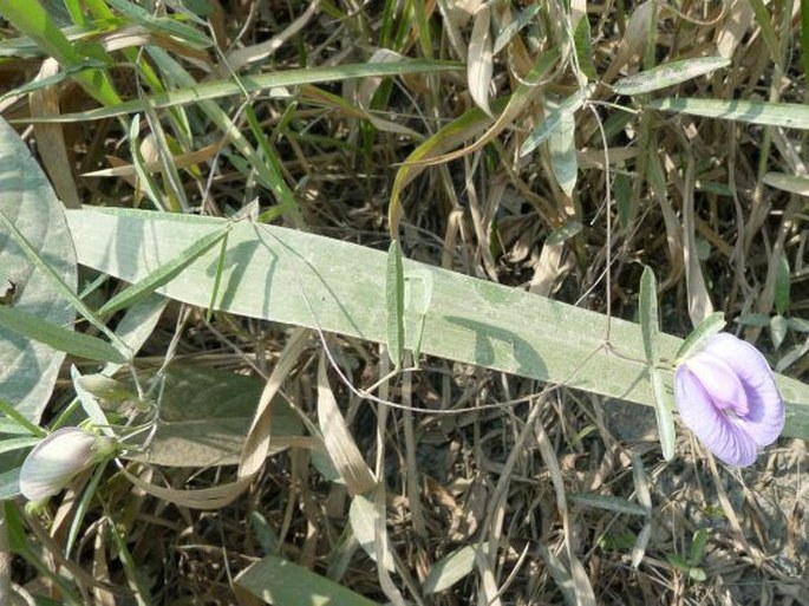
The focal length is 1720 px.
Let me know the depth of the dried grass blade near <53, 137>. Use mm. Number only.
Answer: 538
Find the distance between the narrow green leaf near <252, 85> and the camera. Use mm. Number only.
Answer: 509
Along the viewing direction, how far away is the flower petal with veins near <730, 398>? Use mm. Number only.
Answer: 423
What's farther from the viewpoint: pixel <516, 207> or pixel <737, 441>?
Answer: pixel <516, 207>
